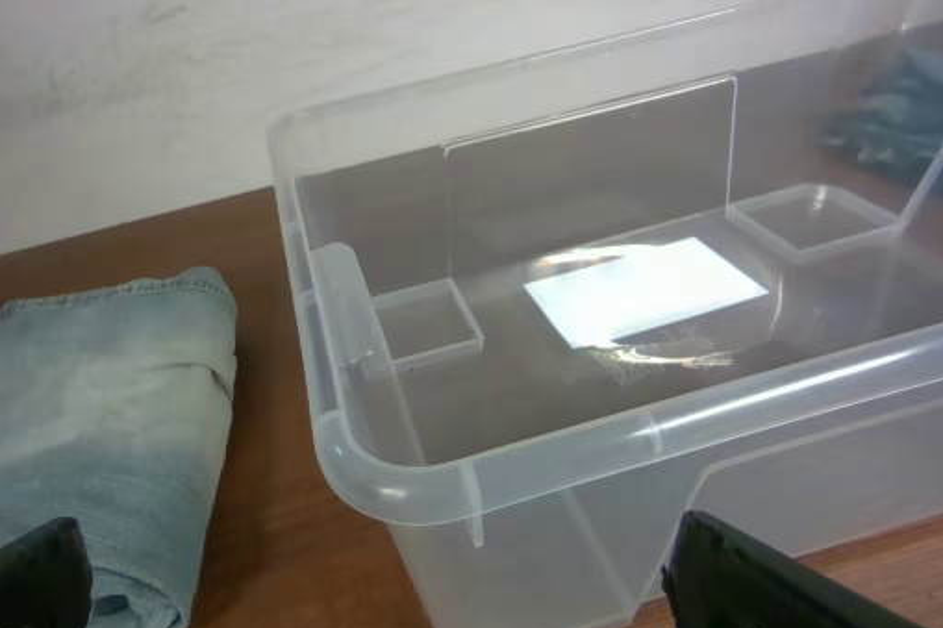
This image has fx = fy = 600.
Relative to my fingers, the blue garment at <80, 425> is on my left.
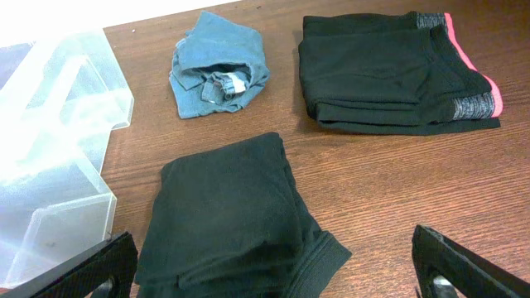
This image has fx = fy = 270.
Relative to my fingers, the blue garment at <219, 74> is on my left.
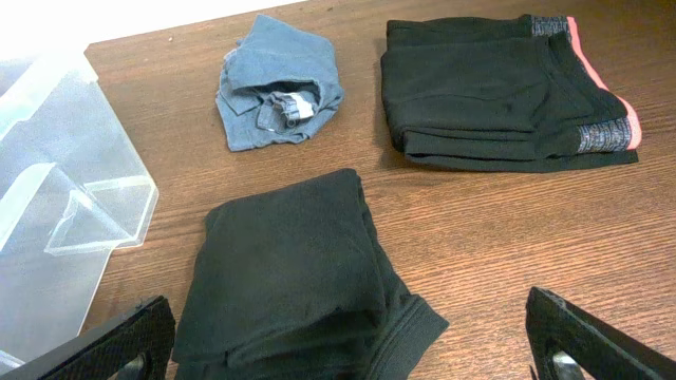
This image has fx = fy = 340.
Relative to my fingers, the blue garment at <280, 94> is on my left.
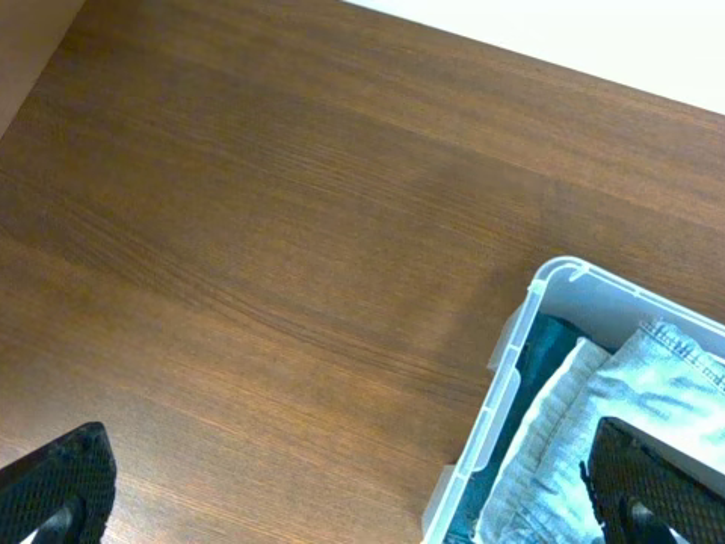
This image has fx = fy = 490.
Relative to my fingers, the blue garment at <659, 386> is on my right.
